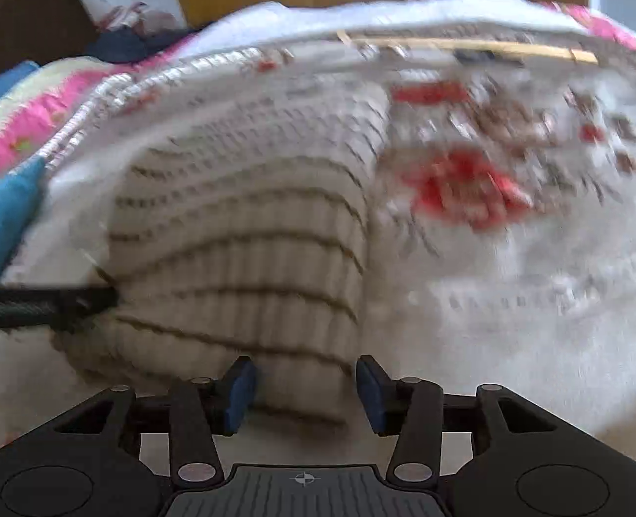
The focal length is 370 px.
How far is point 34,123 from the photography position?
626mm

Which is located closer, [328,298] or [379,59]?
[328,298]

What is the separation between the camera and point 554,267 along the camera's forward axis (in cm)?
19.2

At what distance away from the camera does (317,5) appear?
1.77m

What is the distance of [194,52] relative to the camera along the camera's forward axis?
84.5cm

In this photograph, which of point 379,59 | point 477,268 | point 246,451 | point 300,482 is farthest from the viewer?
point 379,59

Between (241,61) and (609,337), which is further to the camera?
(241,61)

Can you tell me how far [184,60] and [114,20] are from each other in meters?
1.01

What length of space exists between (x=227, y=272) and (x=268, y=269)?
0.02 m

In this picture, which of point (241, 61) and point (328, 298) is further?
point (241, 61)

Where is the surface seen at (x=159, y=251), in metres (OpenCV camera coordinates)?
(-0.088, -0.005, 0.193)

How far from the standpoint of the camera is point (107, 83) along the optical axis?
74.9 cm

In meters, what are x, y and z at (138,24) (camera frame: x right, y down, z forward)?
(-0.771, -1.034, 1.231)

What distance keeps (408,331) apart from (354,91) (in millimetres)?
223

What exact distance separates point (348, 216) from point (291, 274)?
0.04 meters

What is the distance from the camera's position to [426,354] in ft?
0.56

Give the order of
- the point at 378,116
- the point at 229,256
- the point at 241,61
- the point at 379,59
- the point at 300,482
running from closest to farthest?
the point at 300,482 → the point at 229,256 → the point at 378,116 → the point at 379,59 → the point at 241,61

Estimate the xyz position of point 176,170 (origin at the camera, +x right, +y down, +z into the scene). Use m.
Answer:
(-0.098, -0.062, 0.238)

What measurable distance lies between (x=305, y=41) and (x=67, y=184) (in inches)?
19.48

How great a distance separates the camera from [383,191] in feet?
0.85

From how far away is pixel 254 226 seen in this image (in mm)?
181

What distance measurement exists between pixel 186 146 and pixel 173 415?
0.23 m

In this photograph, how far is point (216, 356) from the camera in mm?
154
